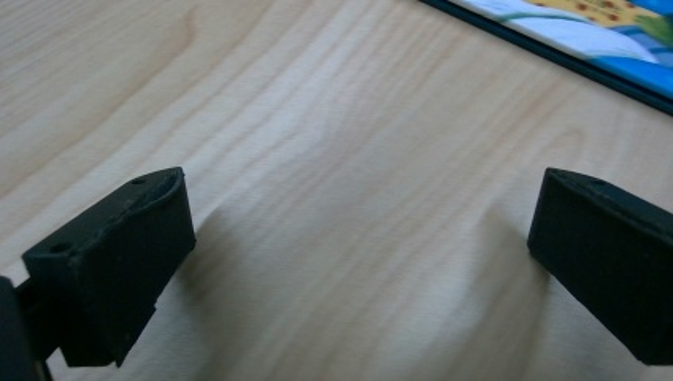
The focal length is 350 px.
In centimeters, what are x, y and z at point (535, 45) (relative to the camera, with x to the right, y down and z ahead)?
(7.3, -5.3, 12.5)

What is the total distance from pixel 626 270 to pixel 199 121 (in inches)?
4.54

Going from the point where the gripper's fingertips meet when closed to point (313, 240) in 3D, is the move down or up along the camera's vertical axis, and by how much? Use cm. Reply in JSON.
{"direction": "down", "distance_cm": 1.9}

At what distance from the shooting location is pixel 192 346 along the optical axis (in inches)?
3.41

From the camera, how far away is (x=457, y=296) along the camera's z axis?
93mm

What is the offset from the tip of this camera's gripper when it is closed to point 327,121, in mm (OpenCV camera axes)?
(-8, -18, 5)

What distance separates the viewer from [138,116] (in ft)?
0.366

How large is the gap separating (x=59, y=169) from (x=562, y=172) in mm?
139

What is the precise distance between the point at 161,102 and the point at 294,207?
0.192 feet

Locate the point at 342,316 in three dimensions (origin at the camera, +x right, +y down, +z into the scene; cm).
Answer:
(0.1, 3.3, 9.0)

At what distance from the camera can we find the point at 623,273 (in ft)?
0.208

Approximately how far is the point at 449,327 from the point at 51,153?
0.128 meters

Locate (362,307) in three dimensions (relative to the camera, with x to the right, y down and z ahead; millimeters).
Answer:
(7, 31, 91)

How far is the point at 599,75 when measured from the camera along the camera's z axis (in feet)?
0.395

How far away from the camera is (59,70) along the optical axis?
118mm

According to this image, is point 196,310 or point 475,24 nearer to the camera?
point 196,310

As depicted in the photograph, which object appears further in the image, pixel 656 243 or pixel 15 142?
pixel 15 142

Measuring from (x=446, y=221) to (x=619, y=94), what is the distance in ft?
0.264

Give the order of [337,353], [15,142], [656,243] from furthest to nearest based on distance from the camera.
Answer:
[15,142], [337,353], [656,243]

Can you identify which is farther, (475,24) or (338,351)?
(475,24)

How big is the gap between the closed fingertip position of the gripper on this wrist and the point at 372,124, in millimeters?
19

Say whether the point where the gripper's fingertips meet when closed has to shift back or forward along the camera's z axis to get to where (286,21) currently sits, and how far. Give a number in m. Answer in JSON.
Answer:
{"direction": "forward", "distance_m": 0.020}

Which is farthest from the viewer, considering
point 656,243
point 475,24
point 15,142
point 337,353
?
point 475,24

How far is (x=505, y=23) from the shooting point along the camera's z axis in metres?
0.127

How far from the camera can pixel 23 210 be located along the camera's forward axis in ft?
0.325

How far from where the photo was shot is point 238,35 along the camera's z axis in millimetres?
125

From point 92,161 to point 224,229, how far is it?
0.048m
